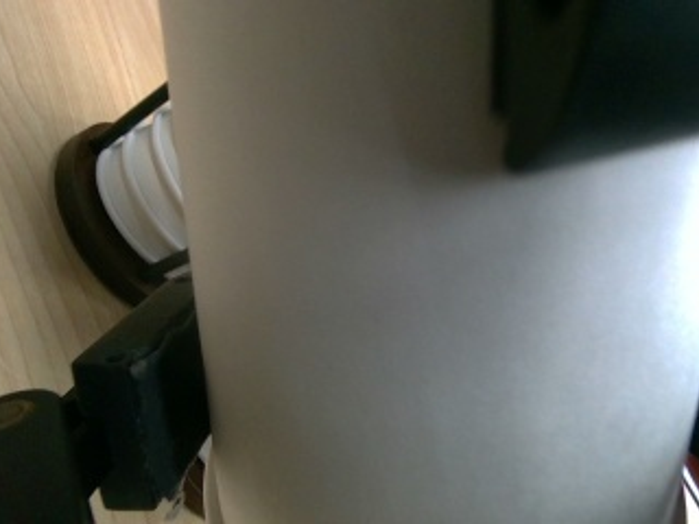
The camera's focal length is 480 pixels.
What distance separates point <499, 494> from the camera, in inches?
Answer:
2.1
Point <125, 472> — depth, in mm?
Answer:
64
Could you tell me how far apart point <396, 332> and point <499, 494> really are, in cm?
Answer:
2.3
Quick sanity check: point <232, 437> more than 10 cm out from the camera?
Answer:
nope
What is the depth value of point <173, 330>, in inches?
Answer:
2.8
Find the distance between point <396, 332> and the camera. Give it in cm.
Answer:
4.8
